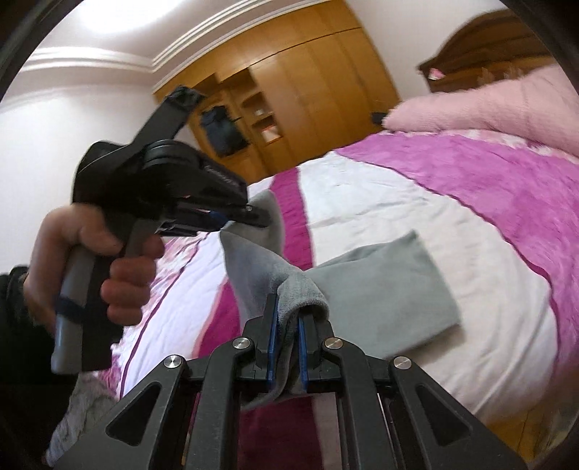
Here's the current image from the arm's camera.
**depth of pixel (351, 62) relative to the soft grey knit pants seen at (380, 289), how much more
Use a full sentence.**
Depth-wise, pixel (351, 62) exceeds the soft grey knit pants seen at (380, 289) by 1.8 metres.

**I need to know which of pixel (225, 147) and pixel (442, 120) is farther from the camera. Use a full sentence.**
Between pixel (442, 120) and pixel (225, 147), the one that lies farther from the camera is pixel (225, 147).

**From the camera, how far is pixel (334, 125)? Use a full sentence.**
From the lens, pixel (334, 125) is about 2.5 metres away.

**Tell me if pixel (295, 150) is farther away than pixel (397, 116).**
Yep.

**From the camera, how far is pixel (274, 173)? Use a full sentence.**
Pixel (274, 173) sits 3.2 metres from the camera.

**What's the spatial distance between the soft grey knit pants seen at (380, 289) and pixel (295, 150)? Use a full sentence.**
As the crow flies, the soft grey knit pants seen at (380, 289) to pixel (295, 150) is 2.8 metres.

